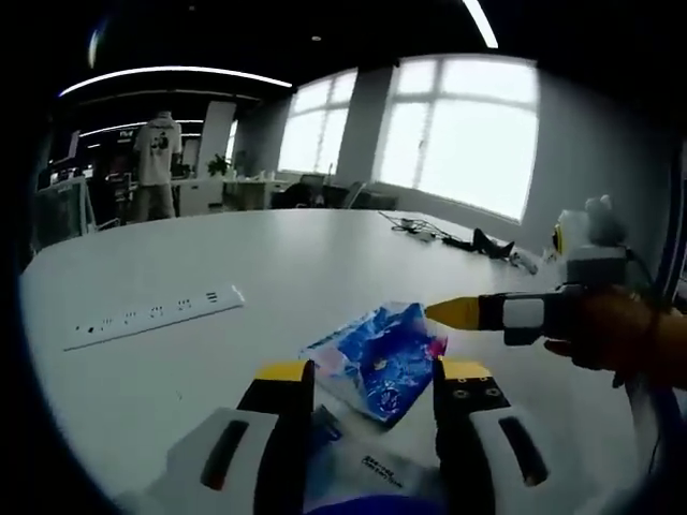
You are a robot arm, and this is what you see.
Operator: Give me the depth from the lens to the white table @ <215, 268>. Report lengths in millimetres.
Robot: Its depth is about 318 mm.
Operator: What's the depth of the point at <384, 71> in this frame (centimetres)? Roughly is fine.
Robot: Estimated at 210 cm.
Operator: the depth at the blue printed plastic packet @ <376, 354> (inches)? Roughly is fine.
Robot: 7 in.
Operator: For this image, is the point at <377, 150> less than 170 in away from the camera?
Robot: yep
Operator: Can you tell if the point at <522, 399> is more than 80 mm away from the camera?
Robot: yep
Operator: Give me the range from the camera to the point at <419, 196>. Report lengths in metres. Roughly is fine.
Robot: About 2.24 m.
